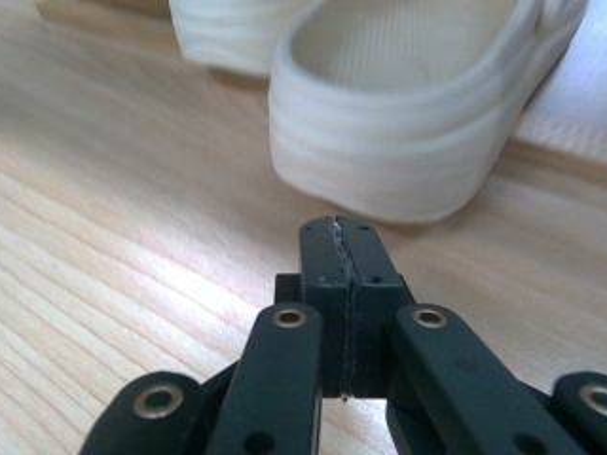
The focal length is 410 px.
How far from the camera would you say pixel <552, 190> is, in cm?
~17.3 cm.
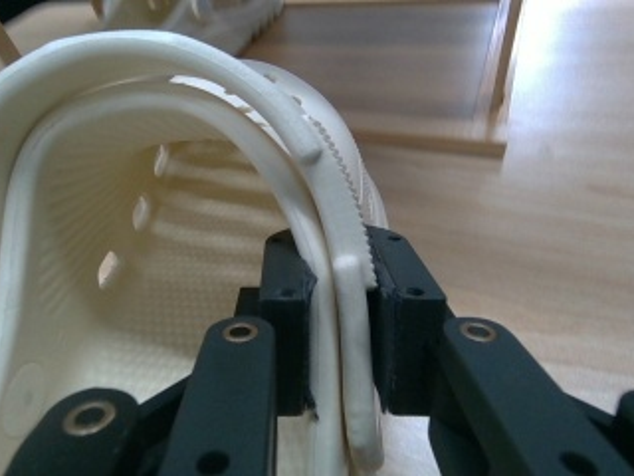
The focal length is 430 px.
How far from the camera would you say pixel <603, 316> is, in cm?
~18.9 cm.
